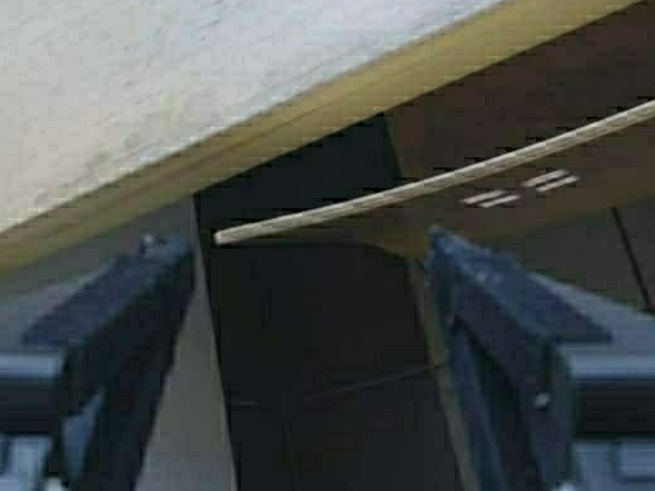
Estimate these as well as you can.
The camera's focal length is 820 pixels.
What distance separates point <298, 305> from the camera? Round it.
Roughly 54 in from the viewpoint.
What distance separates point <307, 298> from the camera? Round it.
Roughly 54 in from the viewpoint.
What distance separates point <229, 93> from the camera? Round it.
Roughly 26 in from the viewpoint.
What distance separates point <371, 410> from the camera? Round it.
Roughly 50 in from the viewpoint.
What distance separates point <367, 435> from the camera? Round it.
Roughly 50 in from the viewpoint.
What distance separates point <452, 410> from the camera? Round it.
Roughly 47 in from the viewpoint.
